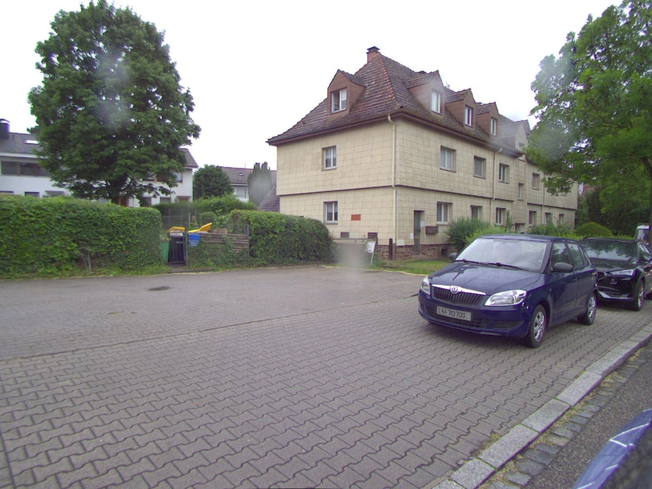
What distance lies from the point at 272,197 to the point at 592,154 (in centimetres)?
1970

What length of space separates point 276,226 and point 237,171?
45840mm

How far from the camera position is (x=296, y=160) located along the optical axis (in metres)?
21.9

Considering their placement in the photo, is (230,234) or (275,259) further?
(275,259)

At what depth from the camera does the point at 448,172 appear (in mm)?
20453

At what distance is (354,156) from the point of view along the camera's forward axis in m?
19.1

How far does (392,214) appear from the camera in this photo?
58.9ft

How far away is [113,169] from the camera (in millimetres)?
25508

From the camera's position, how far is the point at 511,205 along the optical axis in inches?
1057

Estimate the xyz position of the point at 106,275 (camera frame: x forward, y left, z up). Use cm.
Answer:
(1111, 624, -85)

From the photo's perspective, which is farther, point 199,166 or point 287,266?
point 199,166

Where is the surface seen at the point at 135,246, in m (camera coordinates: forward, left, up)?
(12.05, 5.86, -0.05)

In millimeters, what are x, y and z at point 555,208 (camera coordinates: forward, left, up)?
(33573, -18173, 2753)

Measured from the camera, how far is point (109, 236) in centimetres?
1157

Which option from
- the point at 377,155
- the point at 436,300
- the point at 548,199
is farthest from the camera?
the point at 548,199

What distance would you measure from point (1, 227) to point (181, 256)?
5472mm

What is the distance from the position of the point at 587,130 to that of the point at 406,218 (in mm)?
7120

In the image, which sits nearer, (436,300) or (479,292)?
(479,292)

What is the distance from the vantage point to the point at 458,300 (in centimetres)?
551

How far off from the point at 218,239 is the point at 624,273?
449 inches

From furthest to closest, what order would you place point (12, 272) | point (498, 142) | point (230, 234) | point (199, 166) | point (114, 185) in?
1. point (199, 166)
2. point (114, 185)
3. point (498, 142)
4. point (230, 234)
5. point (12, 272)

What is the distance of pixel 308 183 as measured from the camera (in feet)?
69.7

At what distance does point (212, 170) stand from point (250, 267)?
39.6 m
